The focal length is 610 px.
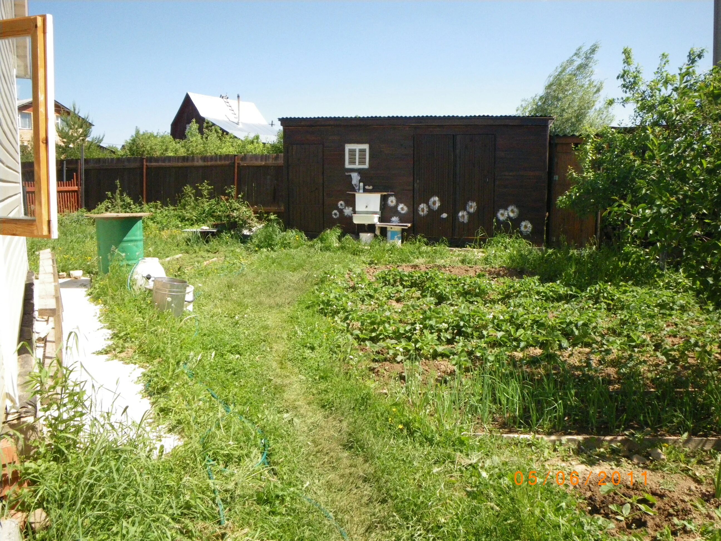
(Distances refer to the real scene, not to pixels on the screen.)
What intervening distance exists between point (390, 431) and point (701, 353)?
2.85 metres

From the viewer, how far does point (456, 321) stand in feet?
20.7

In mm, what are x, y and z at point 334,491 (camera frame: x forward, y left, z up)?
(3623, 155, -1301)

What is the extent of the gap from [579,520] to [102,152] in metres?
33.9

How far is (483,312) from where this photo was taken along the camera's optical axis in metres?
6.49

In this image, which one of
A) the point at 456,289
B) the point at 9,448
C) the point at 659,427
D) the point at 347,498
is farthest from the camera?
the point at 456,289

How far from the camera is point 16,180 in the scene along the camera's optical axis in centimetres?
482

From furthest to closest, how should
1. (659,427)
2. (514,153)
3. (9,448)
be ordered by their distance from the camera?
(514,153) → (659,427) → (9,448)

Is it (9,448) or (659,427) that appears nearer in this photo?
(9,448)

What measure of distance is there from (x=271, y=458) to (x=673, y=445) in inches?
102

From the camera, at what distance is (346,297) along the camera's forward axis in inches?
301

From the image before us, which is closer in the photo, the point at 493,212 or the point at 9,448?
the point at 9,448

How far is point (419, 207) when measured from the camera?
14.7m

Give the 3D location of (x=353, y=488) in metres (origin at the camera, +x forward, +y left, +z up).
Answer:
(3.66, 0.04, -1.30)

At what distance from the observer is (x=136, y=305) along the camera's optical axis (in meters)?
6.74

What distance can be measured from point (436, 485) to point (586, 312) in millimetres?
3737

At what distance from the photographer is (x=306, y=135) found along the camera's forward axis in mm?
15289

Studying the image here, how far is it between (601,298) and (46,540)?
6513mm

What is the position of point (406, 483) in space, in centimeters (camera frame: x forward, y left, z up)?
(356, -27, -123)

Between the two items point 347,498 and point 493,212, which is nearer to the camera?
point 347,498

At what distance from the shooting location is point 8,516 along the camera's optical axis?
108 inches

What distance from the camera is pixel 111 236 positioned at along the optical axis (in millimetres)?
8469

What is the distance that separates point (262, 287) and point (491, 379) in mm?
4648
